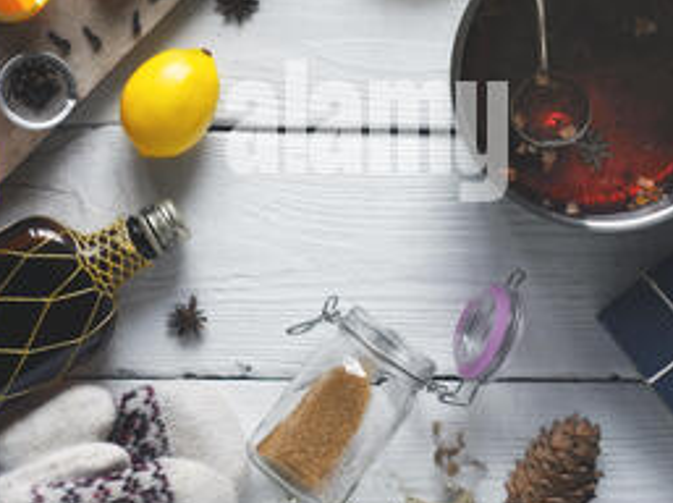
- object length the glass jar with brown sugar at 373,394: 16 cm.
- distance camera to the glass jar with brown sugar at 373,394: 79 cm.
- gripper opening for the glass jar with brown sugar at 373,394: 7 cm.
